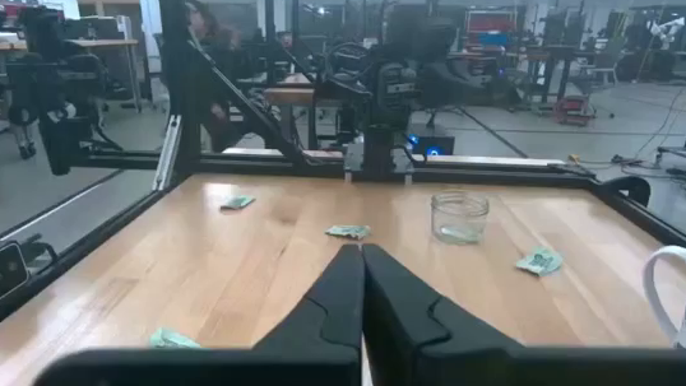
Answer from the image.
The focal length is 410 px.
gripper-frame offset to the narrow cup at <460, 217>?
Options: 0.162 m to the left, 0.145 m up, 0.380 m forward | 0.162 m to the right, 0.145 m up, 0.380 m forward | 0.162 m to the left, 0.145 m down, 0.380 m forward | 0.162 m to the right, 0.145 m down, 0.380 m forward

0.162 m to the right, 0.145 m down, 0.380 m forward

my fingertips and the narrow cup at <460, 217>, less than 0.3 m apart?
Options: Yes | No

No

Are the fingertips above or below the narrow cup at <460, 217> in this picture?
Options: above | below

below

